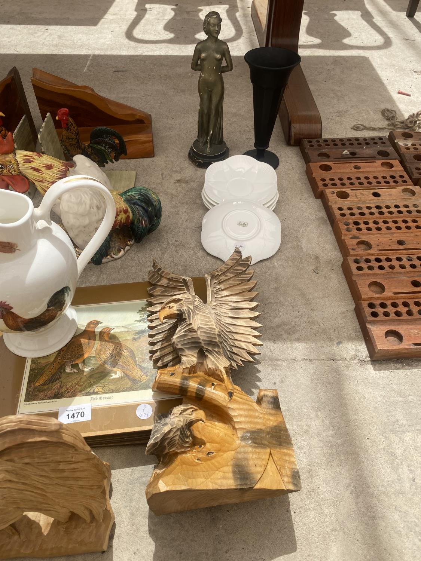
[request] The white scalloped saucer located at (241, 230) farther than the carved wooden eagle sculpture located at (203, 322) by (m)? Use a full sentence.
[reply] Along the depth axis, the white scalloped saucer located at (241, 230) lies beyond the carved wooden eagle sculpture located at (203, 322) by 0.26 meters.
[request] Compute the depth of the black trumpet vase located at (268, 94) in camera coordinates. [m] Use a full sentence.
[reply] Measured from the camera, the black trumpet vase located at (268, 94) is 1.34 meters away.
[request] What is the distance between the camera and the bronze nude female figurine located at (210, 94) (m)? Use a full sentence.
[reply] From the lens, the bronze nude female figurine located at (210, 94) is about 1.41 meters away.
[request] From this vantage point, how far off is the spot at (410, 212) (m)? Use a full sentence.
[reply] The spot at (410, 212) lies at roughly 1.37 meters from the camera.
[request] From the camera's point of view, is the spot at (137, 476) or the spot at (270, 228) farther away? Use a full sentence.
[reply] Between the spot at (270, 228) and the spot at (137, 476), the one lying at greater depth is the spot at (270, 228).
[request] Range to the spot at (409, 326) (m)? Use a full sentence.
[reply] From where the picture was taken, the spot at (409, 326) is about 1.17 meters away.
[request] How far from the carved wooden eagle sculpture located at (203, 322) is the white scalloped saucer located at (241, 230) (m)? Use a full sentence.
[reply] The estimated distance from the carved wooden eagle sculpture located at (203, 322) to the white scalloped saucer located at (241, 230) is 0.32 meters.
